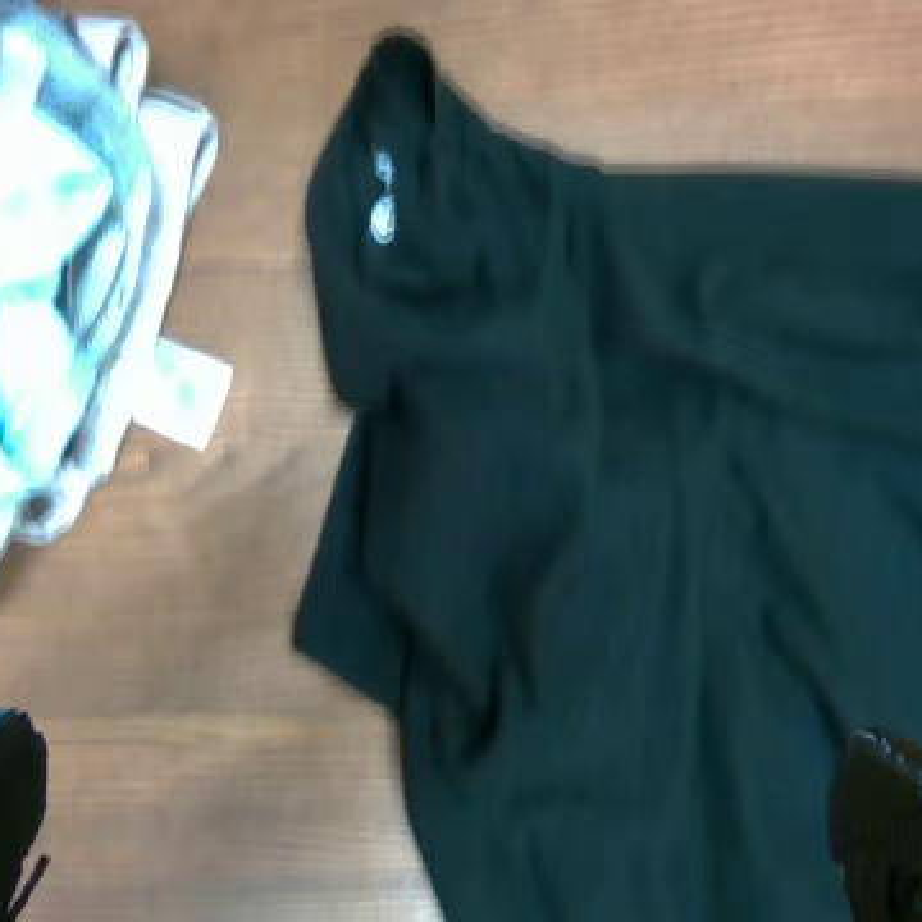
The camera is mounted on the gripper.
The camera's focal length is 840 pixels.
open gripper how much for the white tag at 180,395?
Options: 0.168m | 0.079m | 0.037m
0.037m
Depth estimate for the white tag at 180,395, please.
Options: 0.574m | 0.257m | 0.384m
0.384m
